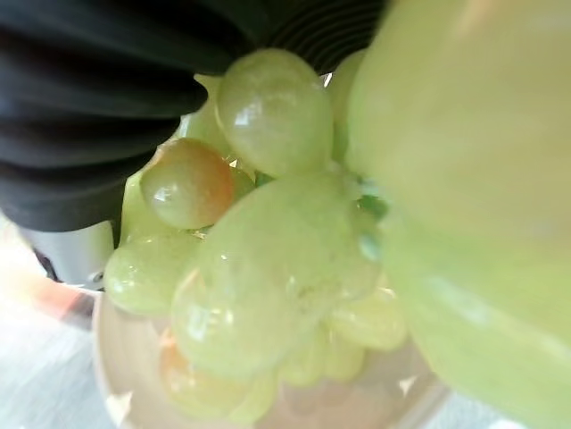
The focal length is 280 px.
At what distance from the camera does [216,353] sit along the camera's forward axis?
0.197 feet

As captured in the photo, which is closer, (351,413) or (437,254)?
(437,254)

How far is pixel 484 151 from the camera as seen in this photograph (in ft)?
0.148

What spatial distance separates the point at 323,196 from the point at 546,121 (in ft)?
0.120

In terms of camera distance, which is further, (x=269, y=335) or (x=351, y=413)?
(x=351, y=413)

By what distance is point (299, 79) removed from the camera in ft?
0.196

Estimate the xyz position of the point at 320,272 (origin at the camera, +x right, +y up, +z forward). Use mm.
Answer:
(11, -9, 62)

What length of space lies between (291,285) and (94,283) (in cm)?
6.1

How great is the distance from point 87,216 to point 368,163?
6.4 centimetres

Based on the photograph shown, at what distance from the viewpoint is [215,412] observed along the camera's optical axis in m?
0.076

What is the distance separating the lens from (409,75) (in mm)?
50

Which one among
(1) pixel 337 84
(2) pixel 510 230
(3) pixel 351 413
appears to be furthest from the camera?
(3) pixel 351 413

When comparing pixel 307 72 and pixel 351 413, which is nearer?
pixel 307 72

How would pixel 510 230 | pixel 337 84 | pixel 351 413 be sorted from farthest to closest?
pixel 351 413 → pixel 337 84 → pixel 510 230

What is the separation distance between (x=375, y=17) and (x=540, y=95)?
0.130 ft

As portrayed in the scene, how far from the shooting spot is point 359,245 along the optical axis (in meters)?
0.062

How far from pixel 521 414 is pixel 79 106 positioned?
0.306ft

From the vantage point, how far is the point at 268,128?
0.063m

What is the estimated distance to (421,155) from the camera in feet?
0.165

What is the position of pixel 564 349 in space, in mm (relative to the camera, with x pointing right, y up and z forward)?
(40, -16, 38)

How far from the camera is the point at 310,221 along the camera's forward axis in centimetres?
6.1

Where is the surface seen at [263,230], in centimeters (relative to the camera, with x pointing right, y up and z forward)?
(-0.2, 0.0, 6.1)
